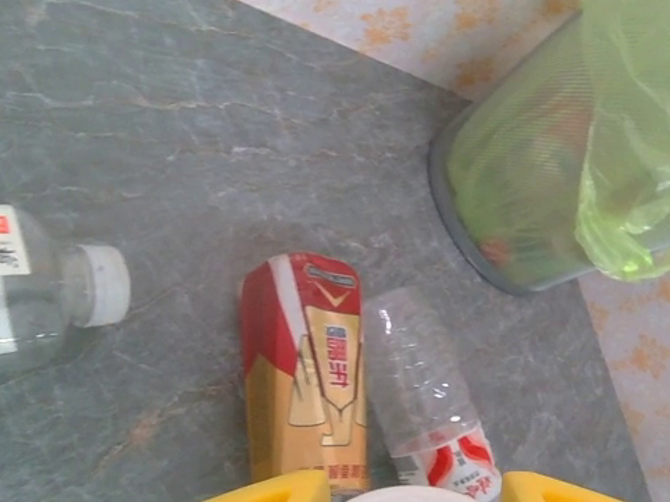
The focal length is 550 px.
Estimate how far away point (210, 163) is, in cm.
37.8
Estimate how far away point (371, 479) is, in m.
0.377
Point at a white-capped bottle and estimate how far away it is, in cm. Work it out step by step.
Pixel: (419, 394)
Opposite edges: (378, 421), (468, 388)
Size in pixels = √((468 - 378)² + (421 - 388)²) = 96 px
Physical size ≈ 6.6 cm
Distance from the camera = focal length × physical size / size in pixels = 550 × 6.6 / 96 = 37.8 cm
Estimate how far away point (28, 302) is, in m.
0.242
